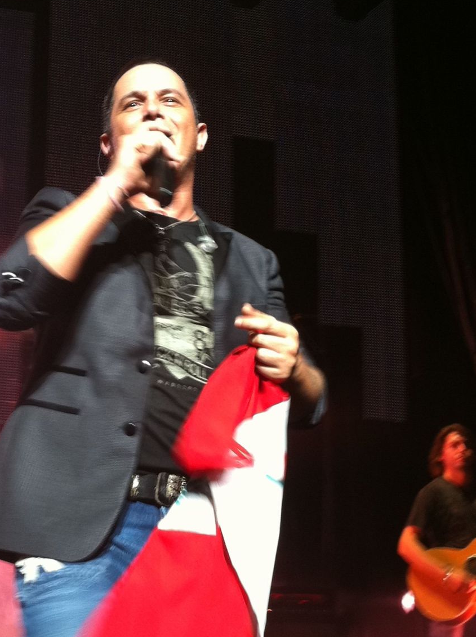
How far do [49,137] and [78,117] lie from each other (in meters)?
0.27

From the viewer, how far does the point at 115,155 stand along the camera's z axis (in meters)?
1.48

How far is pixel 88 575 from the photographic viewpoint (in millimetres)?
1227

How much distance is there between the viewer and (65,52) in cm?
669

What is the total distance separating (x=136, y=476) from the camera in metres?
1.32

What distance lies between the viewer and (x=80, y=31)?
6765 millimetres

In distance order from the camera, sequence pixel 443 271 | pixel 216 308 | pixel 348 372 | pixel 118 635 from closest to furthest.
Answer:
pixel 118 635 → pixel 216 308 → pixel 443 271 → pixel 348 372

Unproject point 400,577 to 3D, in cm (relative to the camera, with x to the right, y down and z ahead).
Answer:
(124, 199, 732)

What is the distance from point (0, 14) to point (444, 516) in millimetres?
4917

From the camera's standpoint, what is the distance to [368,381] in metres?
6.77

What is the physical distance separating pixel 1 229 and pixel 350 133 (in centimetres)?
266

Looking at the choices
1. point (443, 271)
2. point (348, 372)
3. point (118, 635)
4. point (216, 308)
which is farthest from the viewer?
point (348, 372)

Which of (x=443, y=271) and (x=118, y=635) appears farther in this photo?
(x=443, y=271)

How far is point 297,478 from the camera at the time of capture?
7.34m

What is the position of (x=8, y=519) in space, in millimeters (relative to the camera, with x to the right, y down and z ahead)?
(-307, 268, 1254)

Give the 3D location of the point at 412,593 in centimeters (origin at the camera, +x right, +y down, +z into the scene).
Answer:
(84, 133, 462)

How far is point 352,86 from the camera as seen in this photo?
725cm

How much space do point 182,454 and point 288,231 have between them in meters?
5.88

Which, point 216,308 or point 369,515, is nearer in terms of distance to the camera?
point 216,308

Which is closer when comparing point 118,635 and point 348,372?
point 118,635

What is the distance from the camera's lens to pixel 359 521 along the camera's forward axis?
7.35 meters

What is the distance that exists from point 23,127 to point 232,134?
1521 millimetres

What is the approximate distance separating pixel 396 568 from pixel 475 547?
116 inches
